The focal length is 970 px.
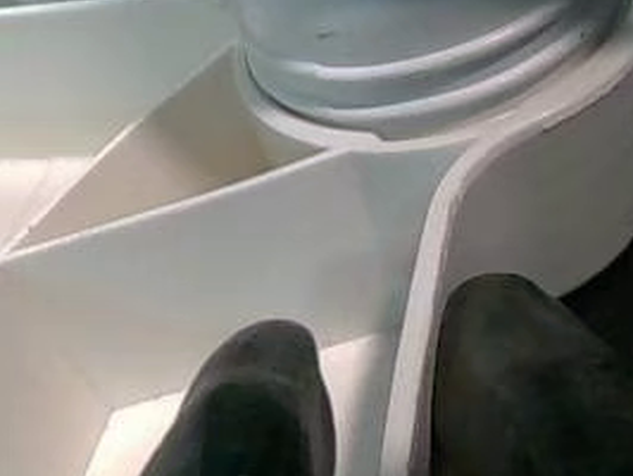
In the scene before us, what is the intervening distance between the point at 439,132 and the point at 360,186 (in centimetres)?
1.1

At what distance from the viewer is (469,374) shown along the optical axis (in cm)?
7.9

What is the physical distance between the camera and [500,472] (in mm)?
71

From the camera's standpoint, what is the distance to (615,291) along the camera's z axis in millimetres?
129

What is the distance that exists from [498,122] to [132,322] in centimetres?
5.6

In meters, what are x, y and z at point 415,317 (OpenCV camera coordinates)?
(0.009, 0.008, 0.094)

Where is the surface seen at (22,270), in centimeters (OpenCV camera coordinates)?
(-3.9, 0.4, 12.7)

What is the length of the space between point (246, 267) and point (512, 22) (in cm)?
4.4

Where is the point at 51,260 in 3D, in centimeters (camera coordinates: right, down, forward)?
(-3.5, 0.3, 12.6)

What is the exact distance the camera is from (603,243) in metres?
0.127

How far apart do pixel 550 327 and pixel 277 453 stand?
1.06 inches

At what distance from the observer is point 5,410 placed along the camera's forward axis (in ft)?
0.408

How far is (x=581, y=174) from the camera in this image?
11.4cm

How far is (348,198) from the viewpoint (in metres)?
0.114

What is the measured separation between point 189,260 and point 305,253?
0.050 ft

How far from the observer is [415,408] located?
86 millimetres

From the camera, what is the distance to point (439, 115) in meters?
0.109
